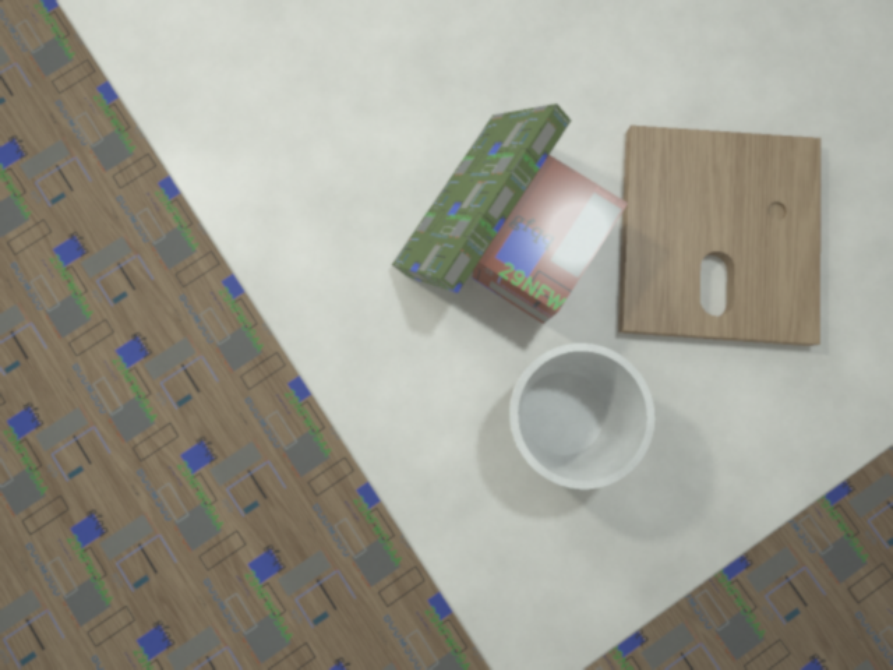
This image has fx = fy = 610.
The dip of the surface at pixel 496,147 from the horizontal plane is 56°.
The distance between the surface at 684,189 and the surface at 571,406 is 18 centimeters.
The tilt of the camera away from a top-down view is 6°.
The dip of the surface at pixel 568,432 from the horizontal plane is 0°.
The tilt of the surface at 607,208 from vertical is 90°.
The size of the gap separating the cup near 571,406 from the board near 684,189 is 4 centimeters.
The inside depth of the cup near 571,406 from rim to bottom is 6 centimeters.
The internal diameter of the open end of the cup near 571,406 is 8 centimeters.
